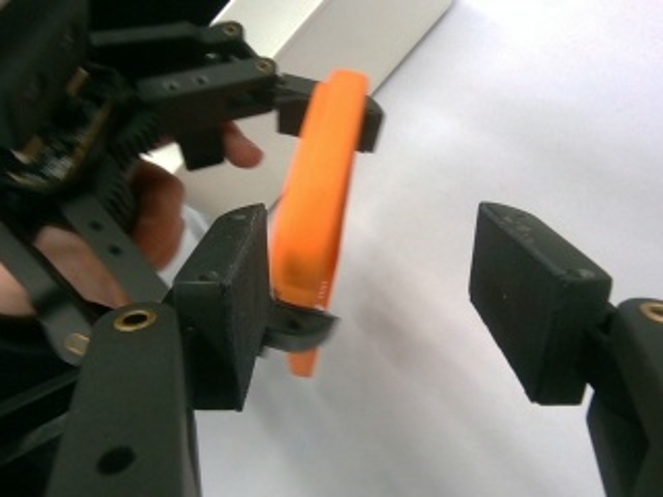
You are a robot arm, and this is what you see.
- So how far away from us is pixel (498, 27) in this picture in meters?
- Roughly 0.332 m from the viewpoint.
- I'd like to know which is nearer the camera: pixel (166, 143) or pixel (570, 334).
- The nearer one is pixel (570, 334).
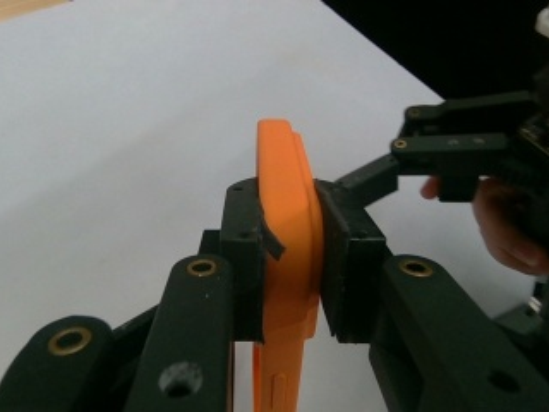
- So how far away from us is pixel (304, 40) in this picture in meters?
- Roughly 0.437 m from the viewpoint.
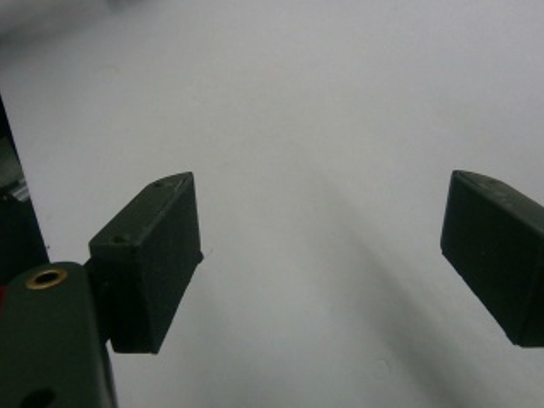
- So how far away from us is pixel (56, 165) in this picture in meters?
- Roughly 0.235 m from the viewpoint.
